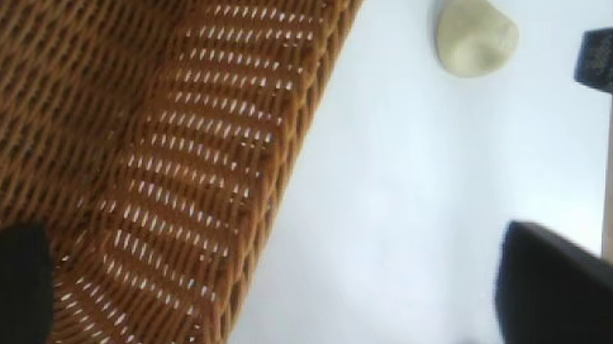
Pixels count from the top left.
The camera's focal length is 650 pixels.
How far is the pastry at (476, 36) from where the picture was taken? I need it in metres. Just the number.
0.434
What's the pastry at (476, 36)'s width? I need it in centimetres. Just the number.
5.5
